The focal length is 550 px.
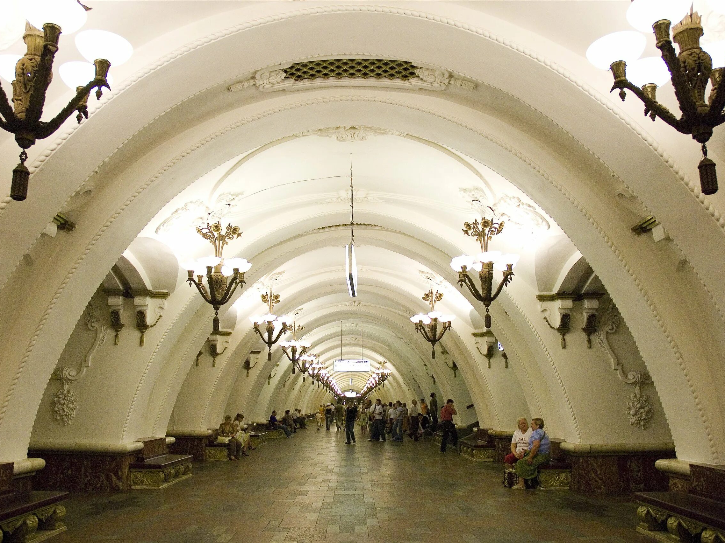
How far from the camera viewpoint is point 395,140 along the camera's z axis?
21.6 ft

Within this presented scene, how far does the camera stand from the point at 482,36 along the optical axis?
147 inches

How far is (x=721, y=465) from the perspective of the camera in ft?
16.2

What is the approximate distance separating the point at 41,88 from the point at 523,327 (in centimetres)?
744

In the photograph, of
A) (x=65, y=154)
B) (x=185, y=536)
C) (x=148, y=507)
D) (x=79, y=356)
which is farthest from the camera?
(x=79, y=356)

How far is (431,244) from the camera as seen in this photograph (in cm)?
890

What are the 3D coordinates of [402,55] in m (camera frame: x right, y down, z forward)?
(0.30, -1.62, 4.15)

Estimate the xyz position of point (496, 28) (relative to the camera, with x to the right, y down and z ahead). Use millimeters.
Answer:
(907, -1646, 3760)

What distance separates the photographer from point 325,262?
13049 millimetres

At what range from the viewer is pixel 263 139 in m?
5.43

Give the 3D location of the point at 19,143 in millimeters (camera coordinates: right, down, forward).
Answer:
(-1518, -567, 2393)

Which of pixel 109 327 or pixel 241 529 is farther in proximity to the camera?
pixel 109 327

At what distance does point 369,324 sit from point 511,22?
18.4 meters

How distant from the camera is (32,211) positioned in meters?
3.95

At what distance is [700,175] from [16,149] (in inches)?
158

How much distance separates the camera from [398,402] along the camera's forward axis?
19.8 metres

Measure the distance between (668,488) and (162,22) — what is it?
26.5 ft

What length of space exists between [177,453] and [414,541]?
8.06m

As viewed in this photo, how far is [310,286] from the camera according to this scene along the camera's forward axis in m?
14.0

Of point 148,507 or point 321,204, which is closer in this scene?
point 148,507

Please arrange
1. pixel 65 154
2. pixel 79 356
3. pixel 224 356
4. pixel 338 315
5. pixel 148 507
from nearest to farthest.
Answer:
pixel 65 154, pixel 148 507, pixel 79 356, pixel 224 356, pixel 338 315

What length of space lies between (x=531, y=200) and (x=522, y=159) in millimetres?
1552
